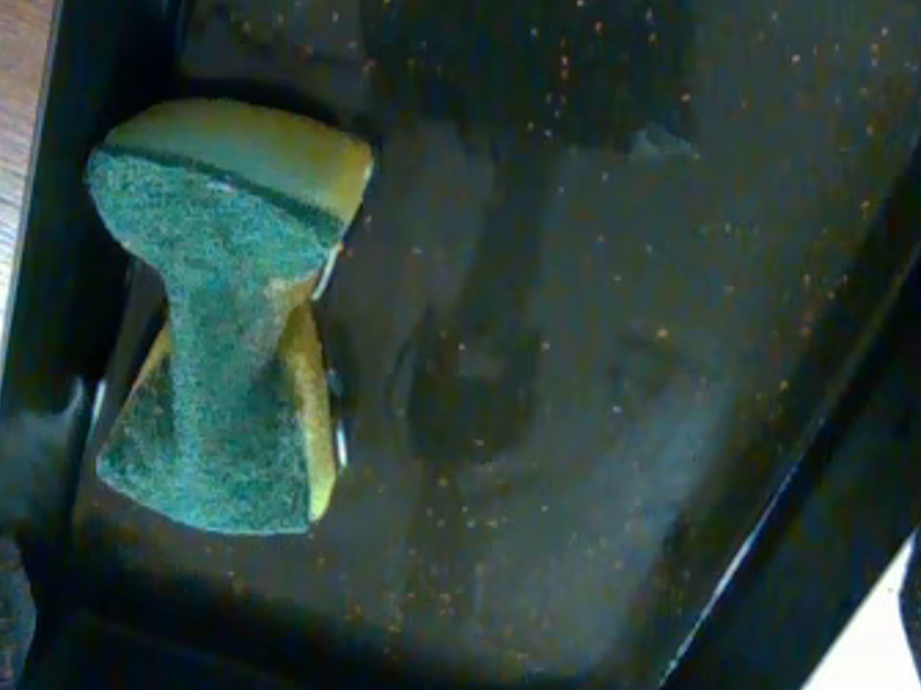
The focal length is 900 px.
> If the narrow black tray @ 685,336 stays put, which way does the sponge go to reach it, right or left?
right
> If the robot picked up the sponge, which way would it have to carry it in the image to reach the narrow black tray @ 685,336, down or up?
down
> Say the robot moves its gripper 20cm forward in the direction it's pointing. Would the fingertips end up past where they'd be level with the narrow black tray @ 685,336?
yes
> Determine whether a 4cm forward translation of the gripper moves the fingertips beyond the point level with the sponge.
no
